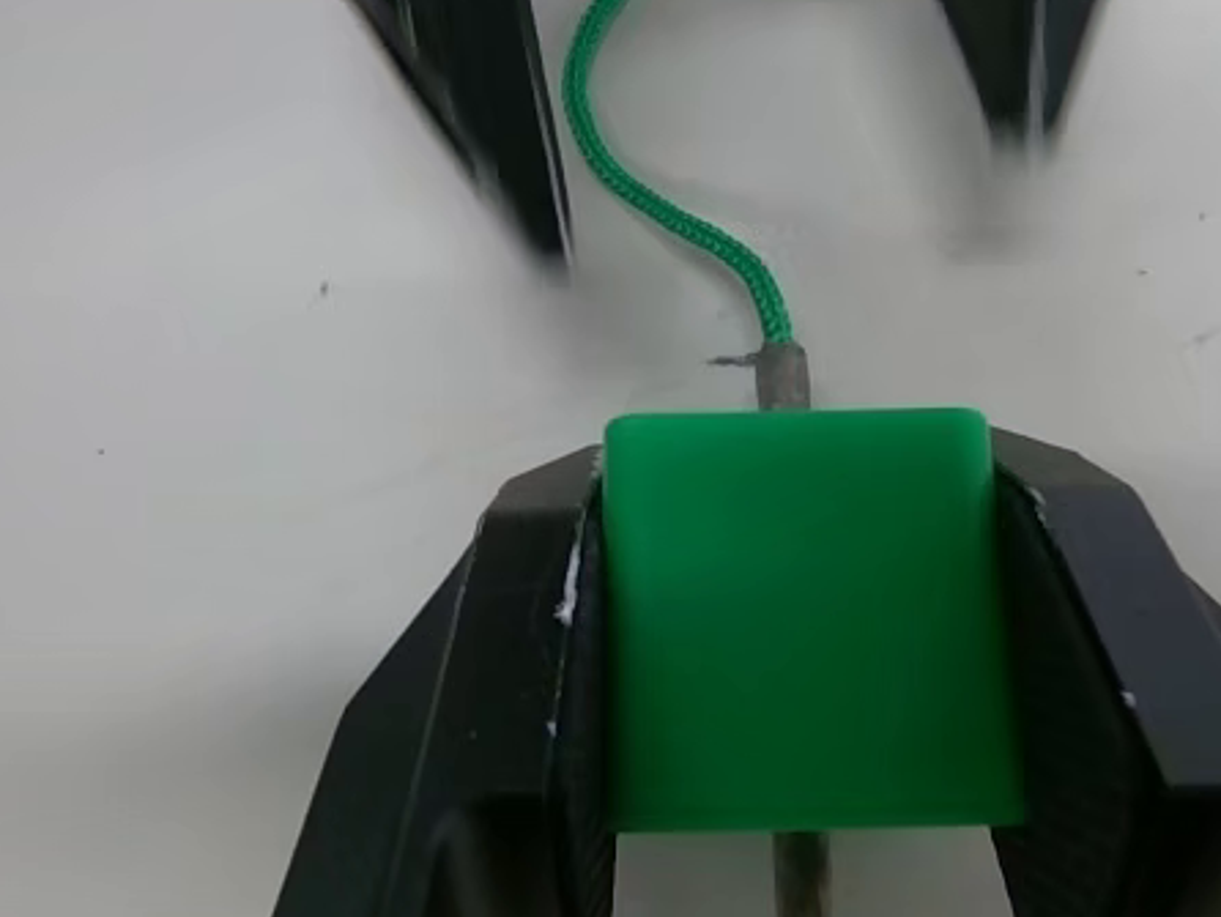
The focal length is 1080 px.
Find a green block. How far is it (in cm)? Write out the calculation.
Position in the image: (806, 617)
Edges: (808, 411), (817, 827)
Size in the image = sqrt((817 - 808)^2 + (827 - 411)^2) = 416 px
Actual size ≈ 2.9 cm
Depth = focal length * actual size / size in the image = 1080 * 2.9 / 416 = 7.5 cm
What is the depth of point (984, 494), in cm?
7.8
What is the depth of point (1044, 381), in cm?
10.2
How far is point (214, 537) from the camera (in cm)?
10.1
